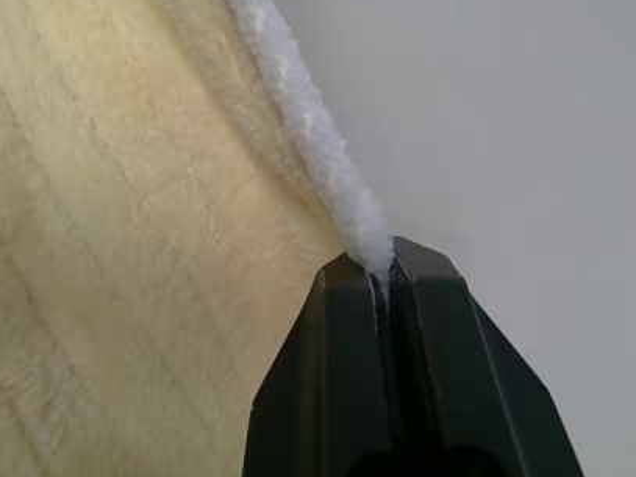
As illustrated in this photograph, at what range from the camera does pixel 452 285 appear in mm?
77

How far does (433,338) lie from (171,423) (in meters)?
0.046

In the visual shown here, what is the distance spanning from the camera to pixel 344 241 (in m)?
0.096

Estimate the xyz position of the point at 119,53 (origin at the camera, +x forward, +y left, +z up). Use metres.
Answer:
(0.098, 0.032, 0.030)

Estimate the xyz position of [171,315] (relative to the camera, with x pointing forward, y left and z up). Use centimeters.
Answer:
(9.6, 2.3, -1.2)

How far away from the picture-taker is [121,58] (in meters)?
0.098

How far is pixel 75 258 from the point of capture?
3.67 inches

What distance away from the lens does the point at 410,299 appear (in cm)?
7.4

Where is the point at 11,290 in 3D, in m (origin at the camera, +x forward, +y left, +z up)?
(0.089, 0.045, -0.008)

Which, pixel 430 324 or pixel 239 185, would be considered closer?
pixel 430 324

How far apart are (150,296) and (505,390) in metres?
0.055

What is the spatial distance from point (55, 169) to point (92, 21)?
0.082 feet

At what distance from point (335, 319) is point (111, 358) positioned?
0.129 feet

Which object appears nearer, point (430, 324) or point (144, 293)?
point (430, 324)

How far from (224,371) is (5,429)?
32mm

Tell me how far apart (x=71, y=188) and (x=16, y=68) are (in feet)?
0.068

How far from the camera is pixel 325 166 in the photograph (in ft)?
0.332

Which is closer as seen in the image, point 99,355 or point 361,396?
point 361,396

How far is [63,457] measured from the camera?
0.284 feet

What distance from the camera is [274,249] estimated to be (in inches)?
4.03

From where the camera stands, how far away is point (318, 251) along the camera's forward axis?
0.346 feet
